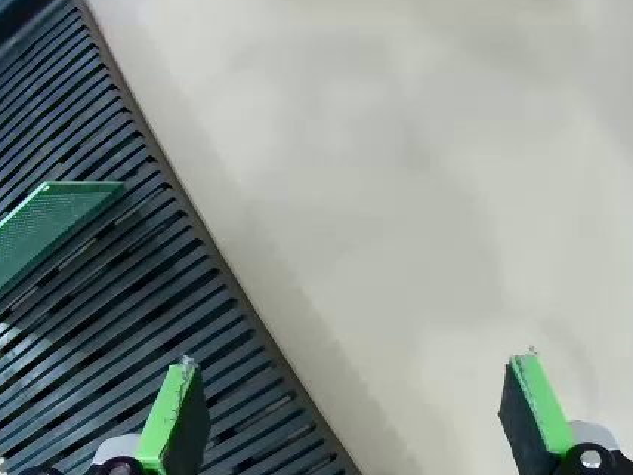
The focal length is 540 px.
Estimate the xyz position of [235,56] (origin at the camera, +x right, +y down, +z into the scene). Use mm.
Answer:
(-43, -94, 268)

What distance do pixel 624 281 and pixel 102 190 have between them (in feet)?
0.804

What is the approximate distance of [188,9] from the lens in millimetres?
277

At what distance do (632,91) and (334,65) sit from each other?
0.153m

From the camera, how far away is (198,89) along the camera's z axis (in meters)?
0.270

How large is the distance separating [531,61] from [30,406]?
313 millimetres

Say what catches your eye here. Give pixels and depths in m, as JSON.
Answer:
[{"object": "PCB", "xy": [14, 249], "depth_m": 0.216}, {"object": "black ribbed rack", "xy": [110, 348], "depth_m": 0.240}]

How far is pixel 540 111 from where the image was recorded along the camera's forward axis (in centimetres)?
23.8

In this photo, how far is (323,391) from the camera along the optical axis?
0.796 ft

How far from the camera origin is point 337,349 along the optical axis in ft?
0.799

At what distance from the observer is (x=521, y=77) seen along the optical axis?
0.241m

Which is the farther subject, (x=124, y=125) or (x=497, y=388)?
(x=124, y=125)

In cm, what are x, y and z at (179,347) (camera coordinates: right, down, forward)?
(-6.2, 4.9, 23.2)

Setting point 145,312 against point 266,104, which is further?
point 266,104

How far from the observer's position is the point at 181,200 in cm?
24.5

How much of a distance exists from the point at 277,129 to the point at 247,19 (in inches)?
2.61

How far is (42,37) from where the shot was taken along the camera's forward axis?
267 millimetres
